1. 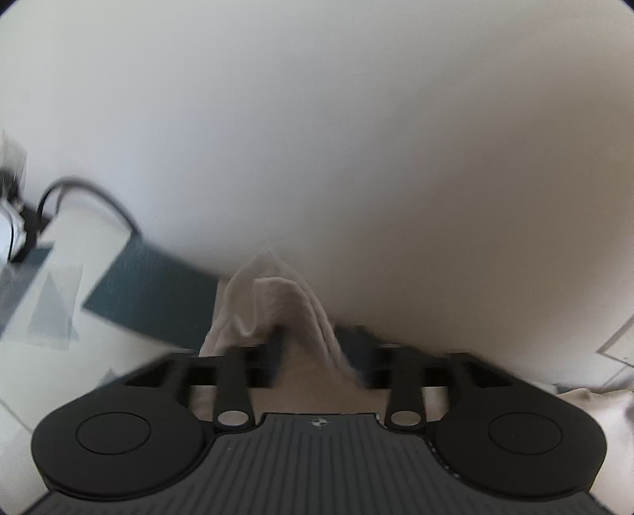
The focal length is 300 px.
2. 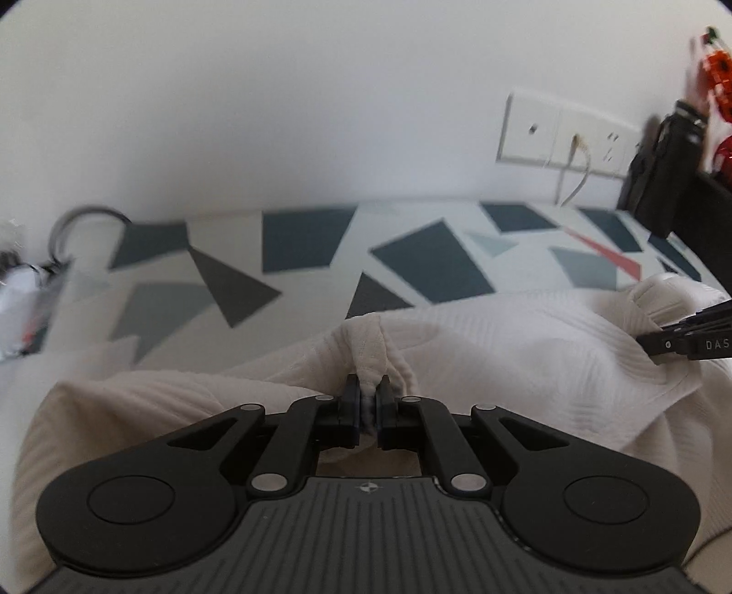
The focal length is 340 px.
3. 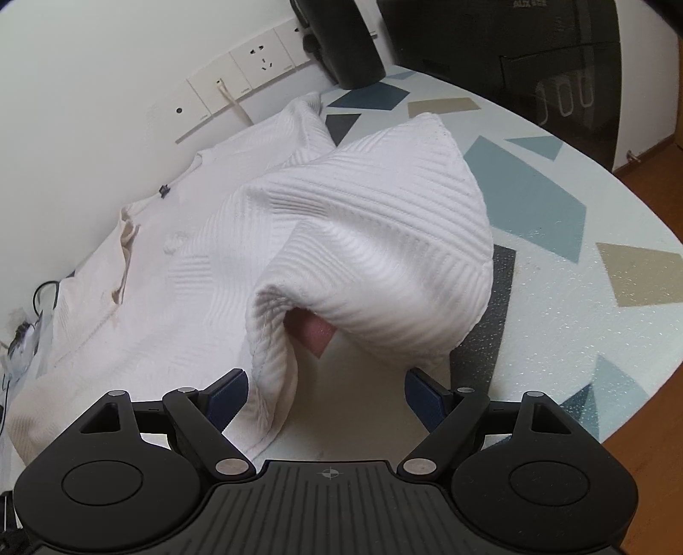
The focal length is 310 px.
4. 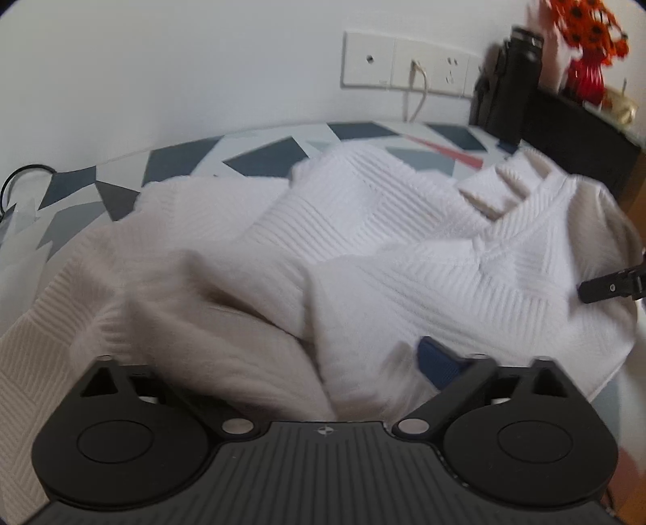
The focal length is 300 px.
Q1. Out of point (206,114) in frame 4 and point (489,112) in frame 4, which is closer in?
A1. point (206,114) in frame 4

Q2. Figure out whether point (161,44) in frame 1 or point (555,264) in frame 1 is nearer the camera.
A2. point (161,44) in frame 1

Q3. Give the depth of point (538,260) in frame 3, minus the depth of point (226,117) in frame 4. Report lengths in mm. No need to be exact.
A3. -214 mm

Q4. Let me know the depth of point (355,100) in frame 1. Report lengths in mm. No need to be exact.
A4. ~140 mm

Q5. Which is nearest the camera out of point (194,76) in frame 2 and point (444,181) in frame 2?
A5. point (194,76) in frame 2

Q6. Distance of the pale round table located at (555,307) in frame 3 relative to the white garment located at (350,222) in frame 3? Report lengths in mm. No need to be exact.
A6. ~135 mm

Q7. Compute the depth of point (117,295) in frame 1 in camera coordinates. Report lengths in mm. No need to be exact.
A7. ~187 mm

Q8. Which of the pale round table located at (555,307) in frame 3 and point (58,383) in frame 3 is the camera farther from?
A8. point (58,383) in frame 3

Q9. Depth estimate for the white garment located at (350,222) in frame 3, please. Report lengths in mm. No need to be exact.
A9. ~177 mm

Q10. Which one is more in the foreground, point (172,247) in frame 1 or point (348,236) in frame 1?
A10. point (348,236) in frame 1

